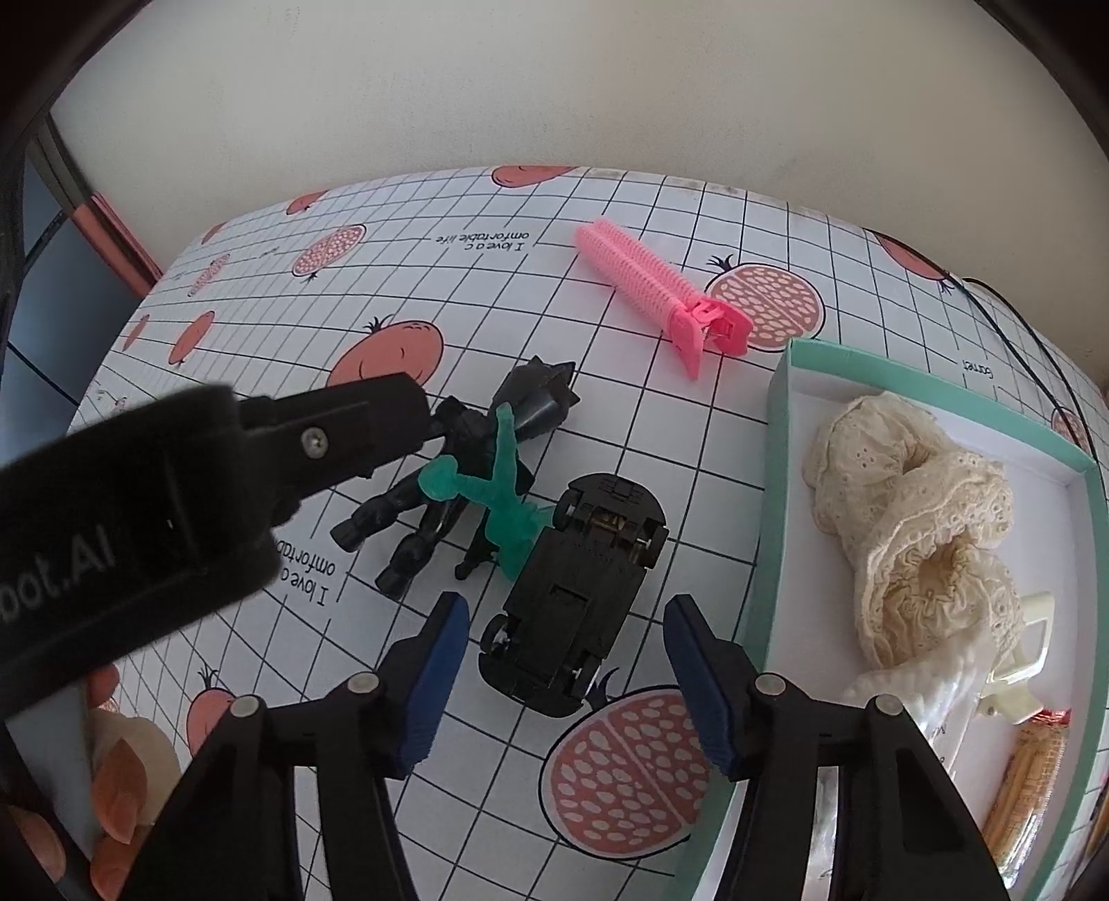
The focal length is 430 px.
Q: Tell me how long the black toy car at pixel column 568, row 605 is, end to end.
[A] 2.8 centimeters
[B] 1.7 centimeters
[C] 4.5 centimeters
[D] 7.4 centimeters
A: [D] 7.4 centimeters
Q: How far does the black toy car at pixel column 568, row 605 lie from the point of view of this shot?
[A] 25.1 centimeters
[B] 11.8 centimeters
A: [B] 11.8 centimeters
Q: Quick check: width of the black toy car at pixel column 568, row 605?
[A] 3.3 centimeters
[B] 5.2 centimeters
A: [A] 3.3 centimeters
